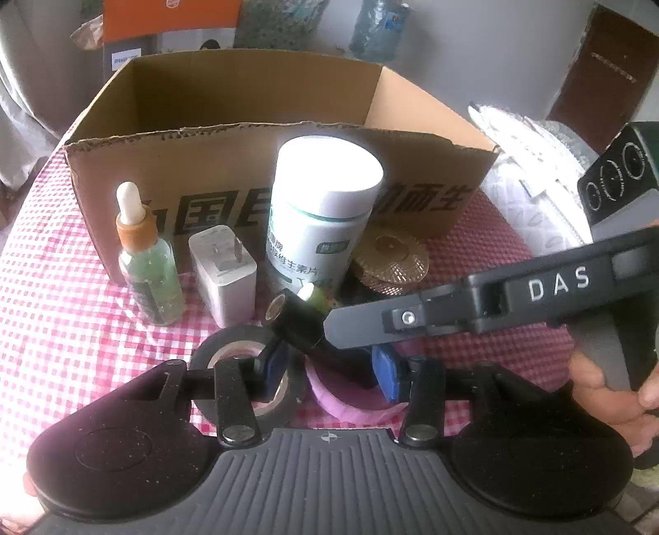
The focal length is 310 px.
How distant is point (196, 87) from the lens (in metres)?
0.253

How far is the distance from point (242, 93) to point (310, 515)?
34.6cm

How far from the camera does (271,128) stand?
133 millimetres

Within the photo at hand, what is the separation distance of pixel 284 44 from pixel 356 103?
128.8 centimetres

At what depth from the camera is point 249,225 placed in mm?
180

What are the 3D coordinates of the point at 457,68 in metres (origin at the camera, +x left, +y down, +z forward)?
(-0.793, -1.290, 1.526)

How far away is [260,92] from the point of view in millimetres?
288

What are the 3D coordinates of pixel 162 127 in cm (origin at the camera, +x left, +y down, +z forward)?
(17.9, -15.5, 26.8)

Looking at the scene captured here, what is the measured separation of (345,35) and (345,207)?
5.367 ft

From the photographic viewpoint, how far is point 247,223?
0.586 feet

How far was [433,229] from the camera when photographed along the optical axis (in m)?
0.269

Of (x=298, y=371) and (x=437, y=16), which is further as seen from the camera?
(x=437, y=16)

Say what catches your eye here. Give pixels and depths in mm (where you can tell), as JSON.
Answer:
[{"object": "pink ring", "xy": [350, 395]}, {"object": "black tube", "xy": [294, 319], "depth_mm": 134}, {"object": "cardboard box", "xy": [255, 115], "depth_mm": 308}, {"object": "checked counter", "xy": [62, 308]}, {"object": "black tape roll", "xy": [202, 354], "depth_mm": 154}, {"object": "white bottle", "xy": [321, 213], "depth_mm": 130}]

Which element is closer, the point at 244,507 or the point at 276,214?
the point at 244,507

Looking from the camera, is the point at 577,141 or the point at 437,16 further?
the point at 437,16

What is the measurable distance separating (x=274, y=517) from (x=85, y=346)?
180 mm

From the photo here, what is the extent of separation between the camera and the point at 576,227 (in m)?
0.433

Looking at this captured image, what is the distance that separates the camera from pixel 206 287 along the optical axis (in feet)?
0.529
